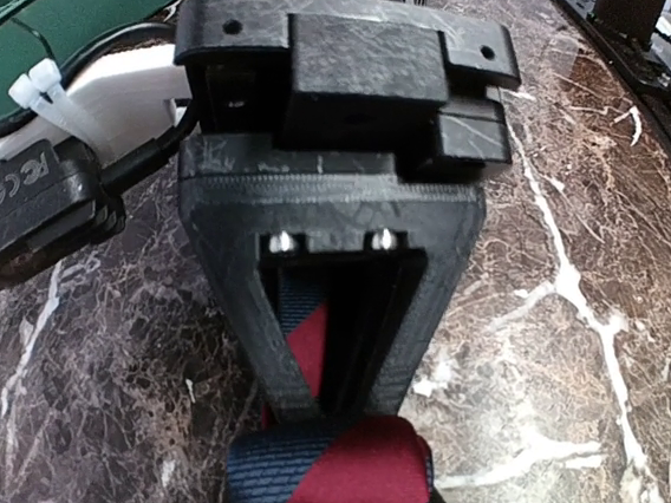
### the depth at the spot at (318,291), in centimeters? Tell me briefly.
The depth of the spot at (318,291) is 10.9 cm.

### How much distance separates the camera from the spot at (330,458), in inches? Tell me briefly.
Relative to the camera, the spot at (330,458) sits at a depth of 2.6 in.

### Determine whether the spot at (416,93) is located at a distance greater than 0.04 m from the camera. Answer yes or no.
Yes

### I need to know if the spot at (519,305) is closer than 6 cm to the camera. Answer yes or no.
No

